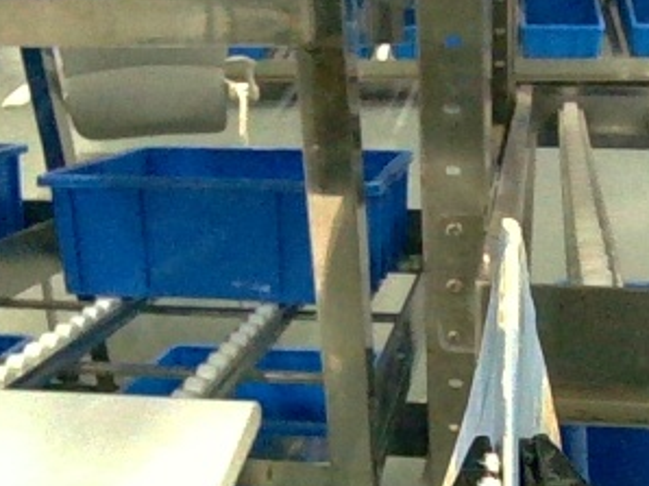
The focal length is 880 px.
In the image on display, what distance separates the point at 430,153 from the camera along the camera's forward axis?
0.664m

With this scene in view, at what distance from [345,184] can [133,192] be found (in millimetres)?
529

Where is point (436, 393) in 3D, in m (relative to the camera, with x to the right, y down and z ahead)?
(0.094, 0.125, 0.725)

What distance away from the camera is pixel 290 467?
81.6 centimetres

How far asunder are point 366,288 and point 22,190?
0.949 metres

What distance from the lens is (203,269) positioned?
3.754 feet

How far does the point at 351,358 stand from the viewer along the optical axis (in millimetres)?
745

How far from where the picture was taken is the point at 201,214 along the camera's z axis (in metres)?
1.120

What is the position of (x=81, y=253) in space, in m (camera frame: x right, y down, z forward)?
(-0.310, 0.015, 1.188)

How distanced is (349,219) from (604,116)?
738 millimetres

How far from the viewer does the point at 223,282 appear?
1.143 metres

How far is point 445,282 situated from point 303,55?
0.701 ft

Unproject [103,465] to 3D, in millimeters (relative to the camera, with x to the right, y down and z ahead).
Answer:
(-170, 173, 704)

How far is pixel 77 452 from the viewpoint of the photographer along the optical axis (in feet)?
2.370

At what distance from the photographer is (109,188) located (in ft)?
3.751

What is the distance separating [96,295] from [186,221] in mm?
178

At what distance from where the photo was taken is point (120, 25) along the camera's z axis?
0.616 metres

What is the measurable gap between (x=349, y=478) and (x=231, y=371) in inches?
9.47
